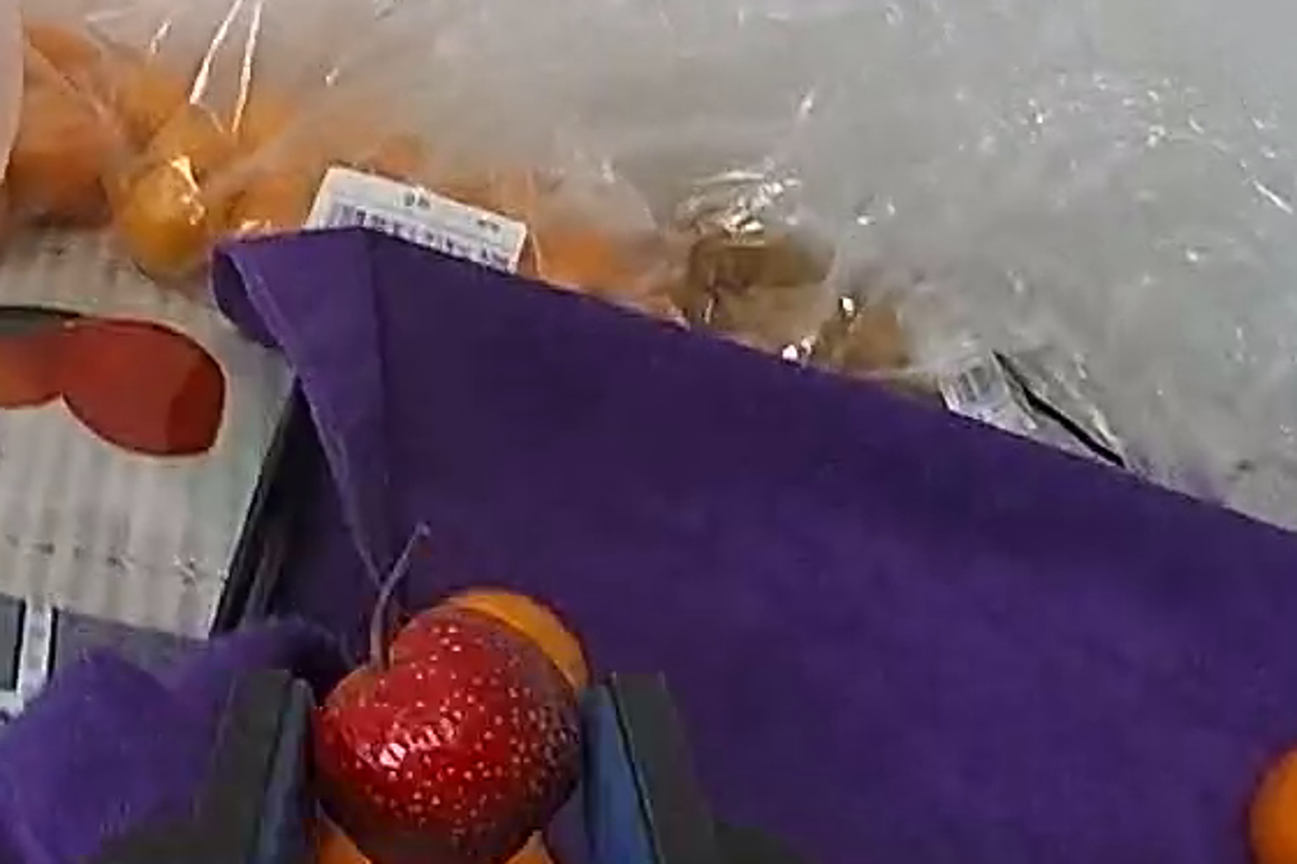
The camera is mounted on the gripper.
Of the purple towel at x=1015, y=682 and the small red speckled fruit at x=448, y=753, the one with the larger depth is the purple towel.
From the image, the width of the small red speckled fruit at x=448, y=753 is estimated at 2.2 cm.
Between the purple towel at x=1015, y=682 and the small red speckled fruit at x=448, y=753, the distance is 27.3 cm.
